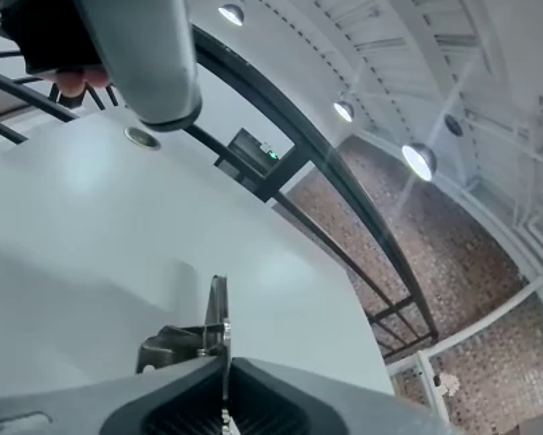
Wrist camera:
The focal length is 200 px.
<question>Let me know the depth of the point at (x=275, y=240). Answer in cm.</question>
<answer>The point at (x=275, y=240) sits about 40.2 centimetres away.</answer>
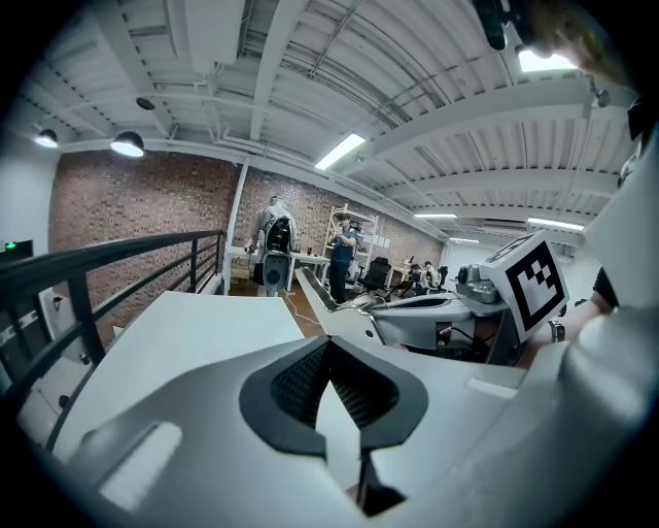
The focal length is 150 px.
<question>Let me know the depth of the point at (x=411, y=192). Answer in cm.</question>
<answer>The point at (x=411, y=192) sits about 328.4 centimetres away.</answer>
